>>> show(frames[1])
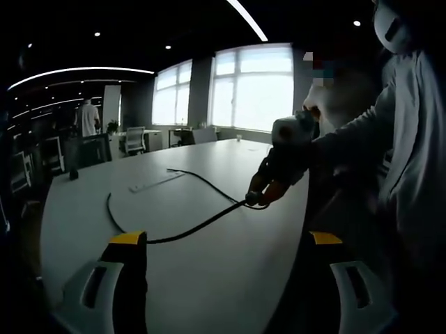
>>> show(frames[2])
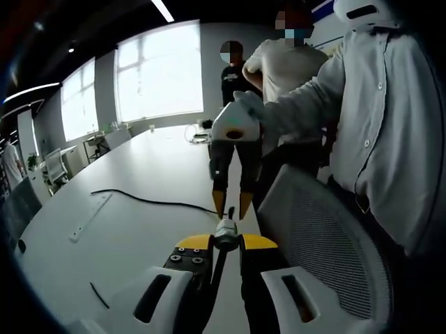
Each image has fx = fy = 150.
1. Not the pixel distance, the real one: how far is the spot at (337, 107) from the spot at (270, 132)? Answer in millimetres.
222
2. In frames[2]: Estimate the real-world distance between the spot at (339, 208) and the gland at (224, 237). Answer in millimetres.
210
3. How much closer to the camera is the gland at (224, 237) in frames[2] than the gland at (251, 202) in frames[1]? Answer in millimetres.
101
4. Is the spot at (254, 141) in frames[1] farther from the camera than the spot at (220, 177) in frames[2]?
Yes
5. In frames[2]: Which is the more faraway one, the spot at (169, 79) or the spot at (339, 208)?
spot at (169, 79)
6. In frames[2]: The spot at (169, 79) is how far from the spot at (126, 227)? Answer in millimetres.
2435
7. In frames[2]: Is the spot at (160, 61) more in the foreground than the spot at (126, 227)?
No
